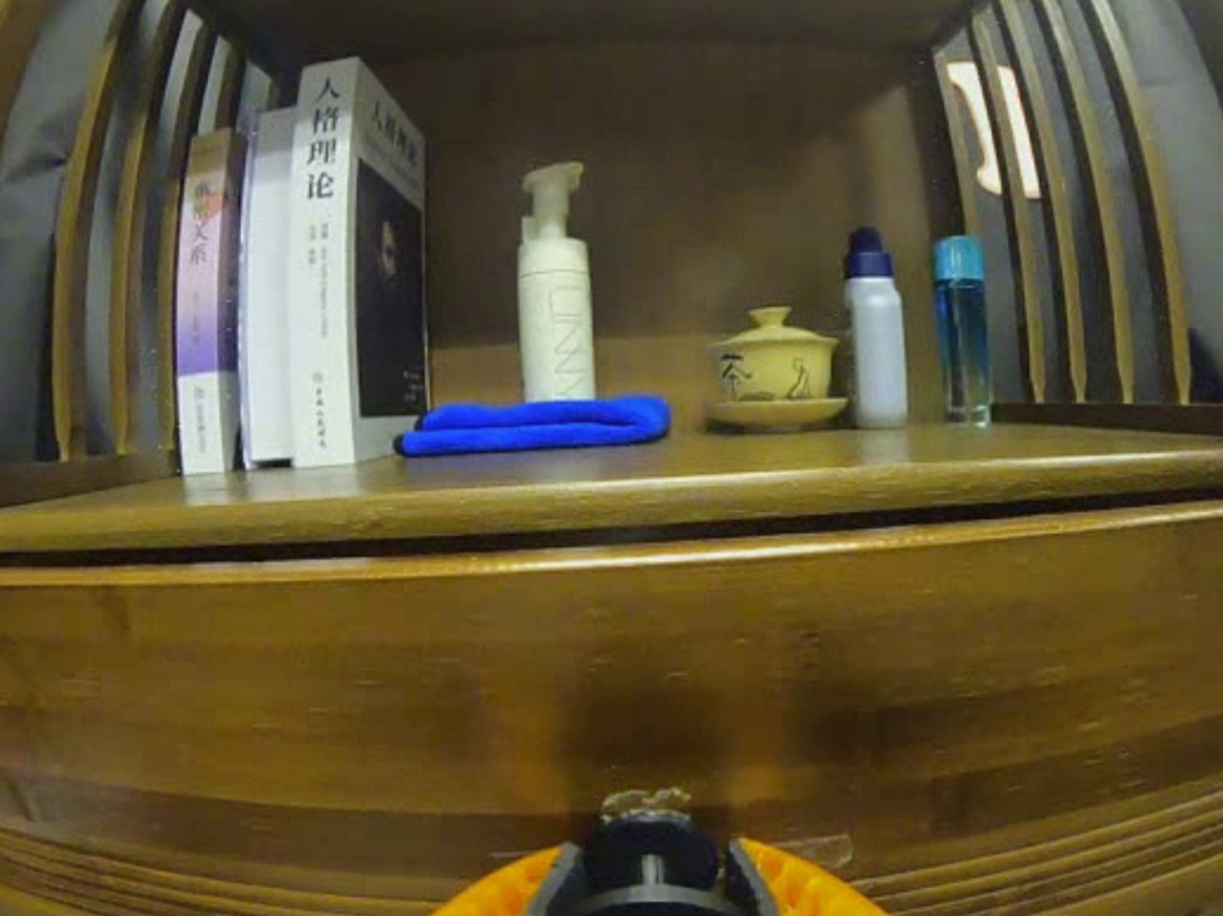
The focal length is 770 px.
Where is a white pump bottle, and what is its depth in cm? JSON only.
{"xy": [556, 289], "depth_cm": 42.6}
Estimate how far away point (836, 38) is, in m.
0.48
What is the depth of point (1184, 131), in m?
0.25
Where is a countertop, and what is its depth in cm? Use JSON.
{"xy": [631, 487], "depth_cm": 19.7}
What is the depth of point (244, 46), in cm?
39.3
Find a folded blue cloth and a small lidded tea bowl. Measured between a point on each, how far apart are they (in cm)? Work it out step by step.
Folded blue cloth: at (539, 423), depth ≈ 39.8 cm
Small lidded tea bowl: at (773, 369), depth ≈ 42.6 cm
Offset across the image ≈ 13.4 cm
Depth offset = 42.6 - 39.8 = 2.8 cm
Straight-line distance = √(offset across the image² + depth offset²) = √(13.4² + 2.8²) = 13.7 cm
